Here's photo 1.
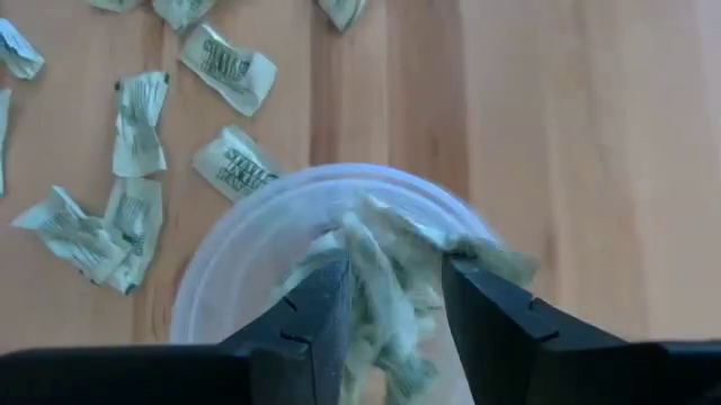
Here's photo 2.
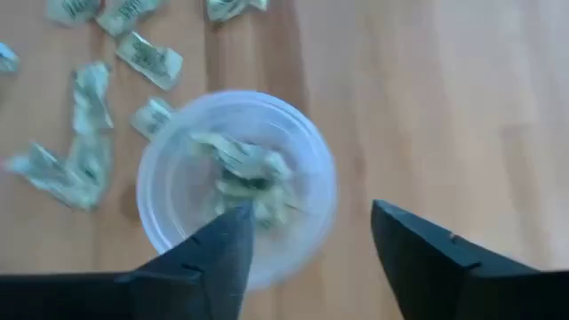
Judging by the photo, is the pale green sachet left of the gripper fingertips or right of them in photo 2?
left
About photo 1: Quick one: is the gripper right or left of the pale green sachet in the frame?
right
